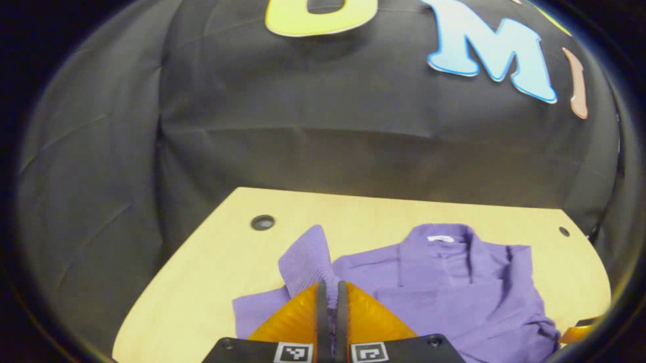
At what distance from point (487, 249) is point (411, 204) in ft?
0.774

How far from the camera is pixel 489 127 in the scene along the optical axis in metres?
0.380

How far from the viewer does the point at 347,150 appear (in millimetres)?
507

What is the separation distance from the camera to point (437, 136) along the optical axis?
0.430 metres

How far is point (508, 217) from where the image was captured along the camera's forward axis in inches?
16.22

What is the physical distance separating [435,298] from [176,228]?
1.059m

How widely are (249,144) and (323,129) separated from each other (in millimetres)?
221

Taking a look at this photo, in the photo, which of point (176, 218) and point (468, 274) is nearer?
point (468, 274)

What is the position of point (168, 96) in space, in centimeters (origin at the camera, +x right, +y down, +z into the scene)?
(-58.1, -37.6, 57.2)

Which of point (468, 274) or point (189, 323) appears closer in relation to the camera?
point (189, 323)

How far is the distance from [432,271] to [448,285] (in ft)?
0.125

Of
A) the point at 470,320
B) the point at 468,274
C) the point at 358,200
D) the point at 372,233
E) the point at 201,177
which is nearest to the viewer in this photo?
the point at 470,320

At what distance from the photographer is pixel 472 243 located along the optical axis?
0.301 m

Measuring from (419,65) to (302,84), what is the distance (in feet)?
0.940

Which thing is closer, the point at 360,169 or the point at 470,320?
the point at 470,320

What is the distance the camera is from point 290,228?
41.3 cm

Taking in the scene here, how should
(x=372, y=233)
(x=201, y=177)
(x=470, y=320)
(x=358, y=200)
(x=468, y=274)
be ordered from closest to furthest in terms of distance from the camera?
(x=470, y=320)
(x=468, y=274)
(x=372, y=233)
(x=358, y=200)
(x=201, y=177)

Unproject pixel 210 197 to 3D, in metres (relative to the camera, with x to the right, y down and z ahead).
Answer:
(-0.416, 0.058, 0.700)

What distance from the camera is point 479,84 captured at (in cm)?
33.7

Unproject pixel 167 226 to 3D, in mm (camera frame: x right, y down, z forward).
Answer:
(-722, 215, 760)

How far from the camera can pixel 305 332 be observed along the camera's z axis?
0.230 ft

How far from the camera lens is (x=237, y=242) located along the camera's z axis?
1.216ft

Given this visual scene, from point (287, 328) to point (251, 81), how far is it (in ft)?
1.953
